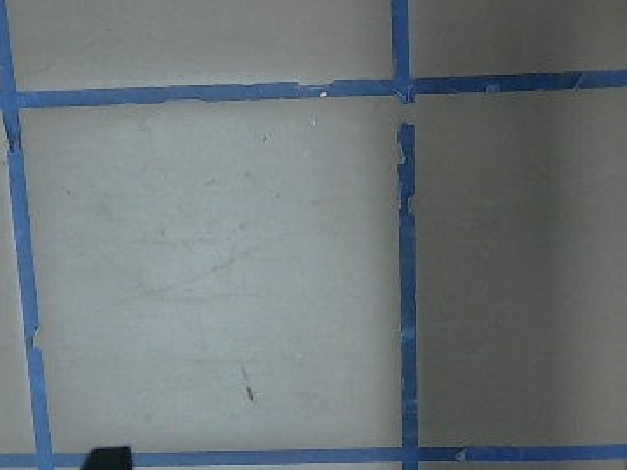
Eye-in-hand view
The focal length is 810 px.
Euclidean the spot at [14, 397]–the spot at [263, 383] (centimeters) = 16.4
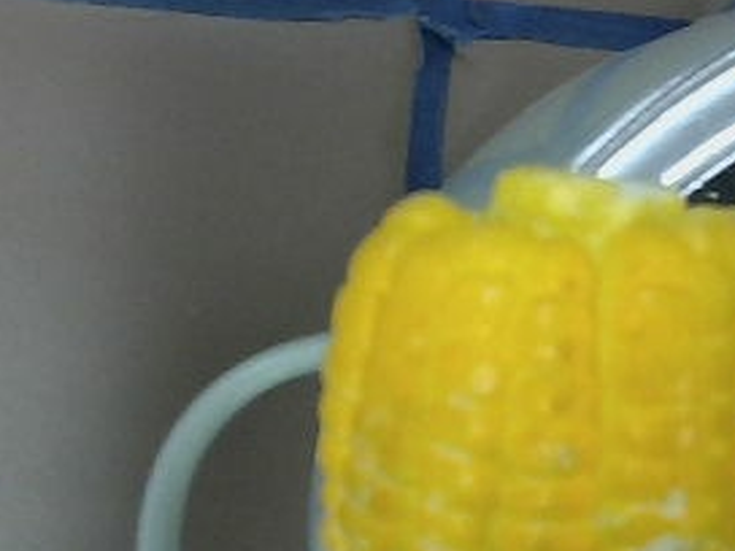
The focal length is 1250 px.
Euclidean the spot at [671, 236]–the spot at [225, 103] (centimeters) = 22.2
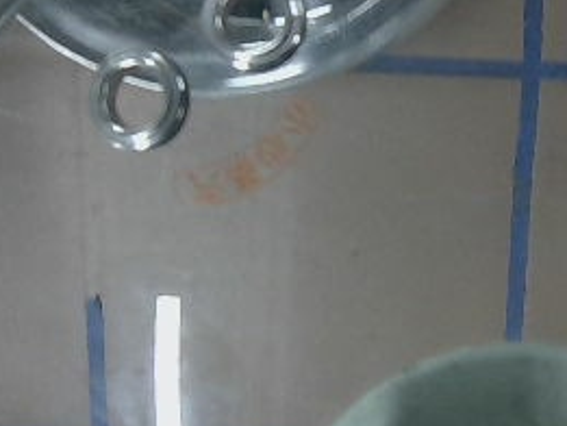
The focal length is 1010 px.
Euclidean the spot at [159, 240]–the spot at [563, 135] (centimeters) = 22.4
